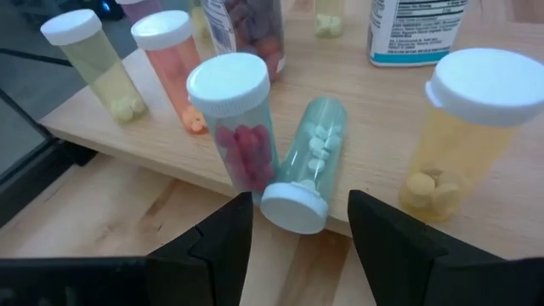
Which side of the orange vial needs a block so the white bottle near [414, 25] can't slide sideways into it, left or right, from the camera's view? right
Suppose the white bottle near [414, 25] is rotated so it points at the orange vial. Does it then point left or right in the camera's view? left
